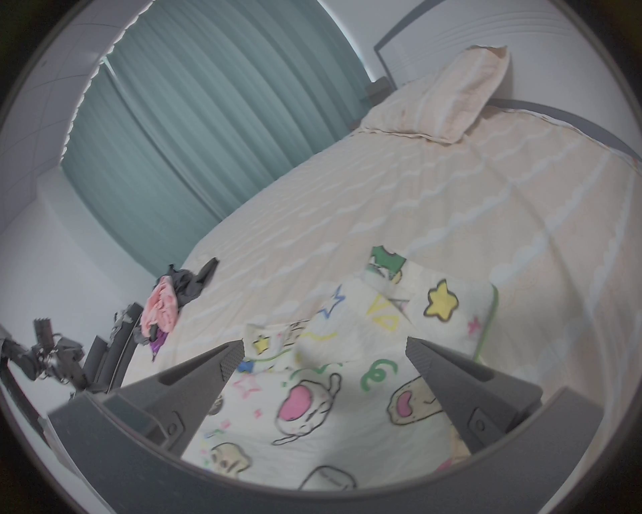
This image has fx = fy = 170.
Assess if the point at (275, 325) is at a larger distance from the camera than the point at (208, 191). Answer yes or no.
Answer: no
Assess if the point at (381, 394) is at a larger distance from the camera than the point at (448, 129). Answer yes or no.
Answer: no
Assess if the point at (171, 210) is at a larger distance from the camera than the point at (320, 205). Answer yes or no.
Answer: yes
Not the pixel distance, the real one: how far is the point at (448, 129) from the point at (275, 325)?
Answer: about 51.4 centimeters
Could you estimate how far the point at (304, 268) is from the camera?
Answer: about 24.9 centimeters
Any idea how far the point at (171, 210) is from the point at (208, 191)?
Answer: about 51.7 centimeters
Distance of the point at (320, 205) relative to the point at (304, 268)?
Answer: about 18.2 centimeters
